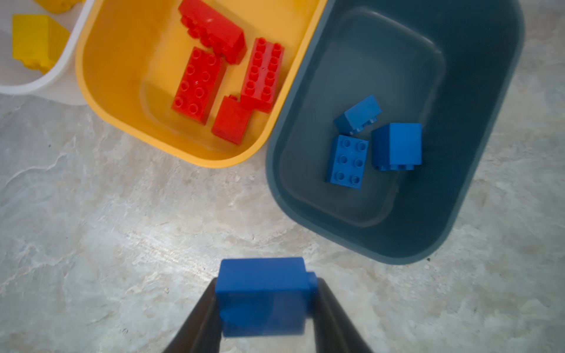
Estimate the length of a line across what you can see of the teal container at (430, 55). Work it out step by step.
True span: about 16.4 cm
Edges: (299, 70), (484, 146)
Span in the image = sqrt((484 - 299)^2 + (146 - 70)^2) = 200 px
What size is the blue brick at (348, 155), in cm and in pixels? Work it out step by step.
True span: about 4.8 cm
Edges: (342, 185), (352, 137)
Span in the image = sqrt((352 - 342)^2 + (185 - 137)^2) = 49 px
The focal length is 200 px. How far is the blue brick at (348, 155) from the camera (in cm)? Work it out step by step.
Depth = focal length * true span / span in the image = 200 * 4.8 / 49 = 19.6 cm
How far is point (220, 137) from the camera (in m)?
0.21
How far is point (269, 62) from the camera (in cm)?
19.3
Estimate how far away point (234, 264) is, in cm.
9.0
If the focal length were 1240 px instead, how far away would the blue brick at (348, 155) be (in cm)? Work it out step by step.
Depth = focal length * true span / span in the image = 1240 * 4.8 / 49 = 121.5 cm
